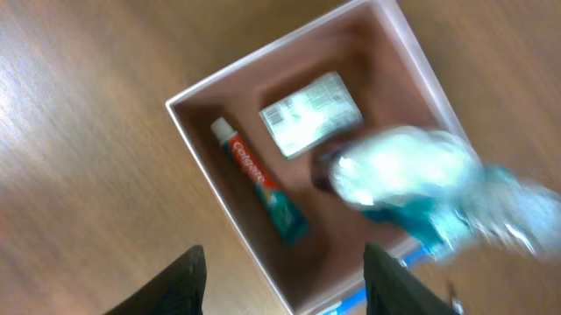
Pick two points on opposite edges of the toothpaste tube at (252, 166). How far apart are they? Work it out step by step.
Real size ≈ 14.6 cm
Edge pixels: (220, 117), (299, 236)
Apparent size = √((299 - 220)² + (236 - 117)²) = 143 px
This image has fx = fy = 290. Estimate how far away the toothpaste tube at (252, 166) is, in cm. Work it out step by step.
Distance = focal length × real size / apparent size = 290 × 14.6 / 143 = 29.6 cm
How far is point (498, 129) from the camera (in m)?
0.33
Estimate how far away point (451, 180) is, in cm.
17.1
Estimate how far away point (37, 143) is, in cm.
28.2
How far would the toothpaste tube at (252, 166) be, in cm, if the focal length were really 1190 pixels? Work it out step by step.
Distance = focal length × real size / apparent size = 1190 × 14.6 / 143 = 121.5 cm
